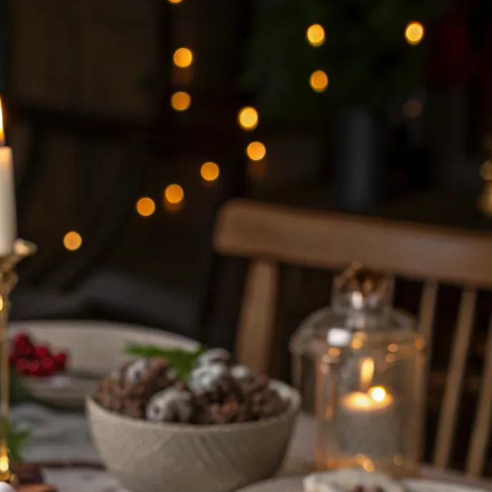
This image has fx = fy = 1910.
(1) depth of the ceramic bowl of pine cones
Solution: 1.35 meters
(2) Could you estimate how far the glass lantern at pixel (362,377) is from the camera?
Solution: 1.42 meters
(3) Range to point (292,236)?
Solution: 1.83 meters
(4) Which is the closer of the two, point (109,347) or point (220,445)?
Solution: point (220,445)
(5) How much is the distance from the glass lantern at pixel (362,377) to the ceramic bowl of pine cones at pixel (194,450)?
Solution: 0.16 meters
(6) Estimate the distance between the camera and point (252,242).
Solution: 1.86 meters
